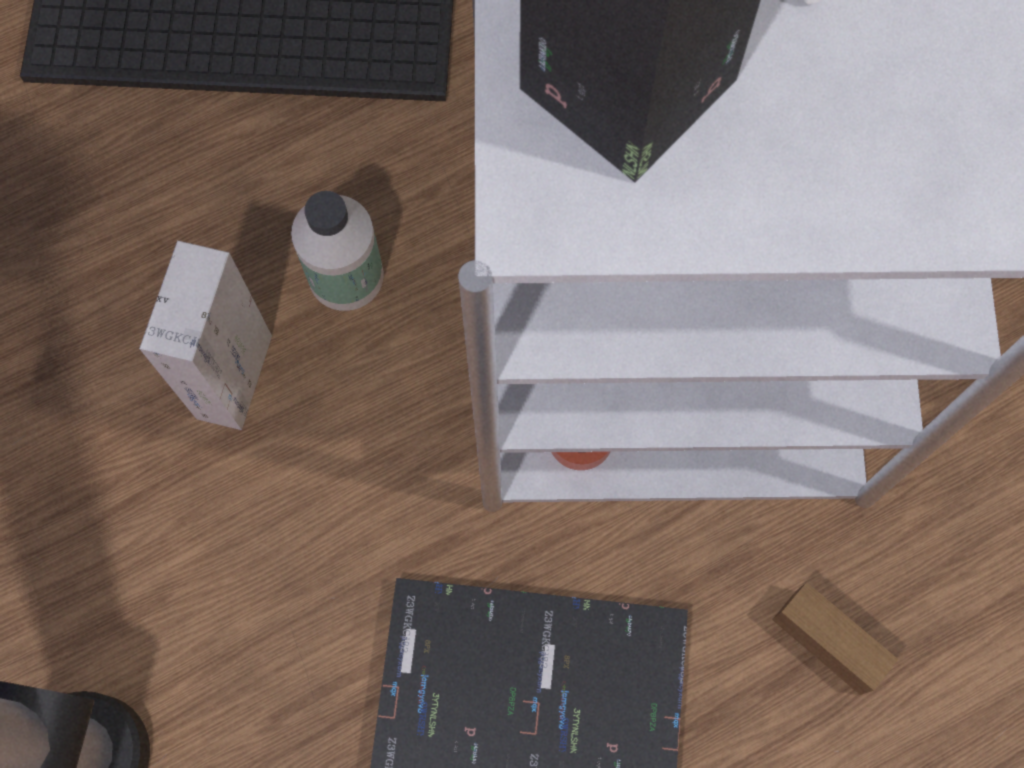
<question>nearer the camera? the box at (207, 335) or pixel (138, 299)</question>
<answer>The box at (207, 335).</answer>
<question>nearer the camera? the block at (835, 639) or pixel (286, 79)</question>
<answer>The block at (835, 639).</answer>
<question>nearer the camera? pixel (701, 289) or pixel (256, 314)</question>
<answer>Pixel (701, 289).</answer>
